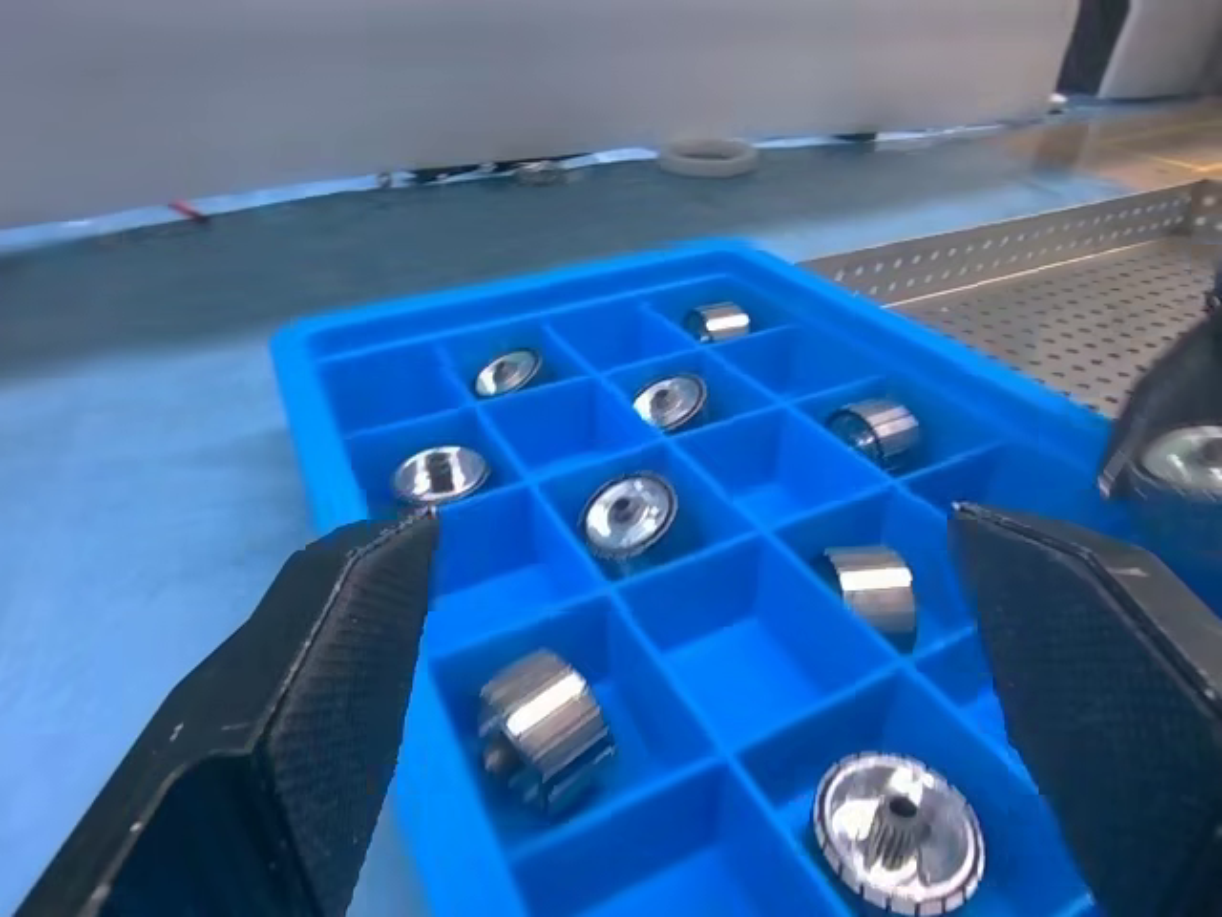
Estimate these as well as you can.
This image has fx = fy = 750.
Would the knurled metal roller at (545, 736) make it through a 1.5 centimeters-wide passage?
no
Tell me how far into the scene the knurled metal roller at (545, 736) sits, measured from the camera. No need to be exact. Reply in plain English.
The distance from the camera to the knurled metal roller at (545, 736) comes out to 17 centimeters.
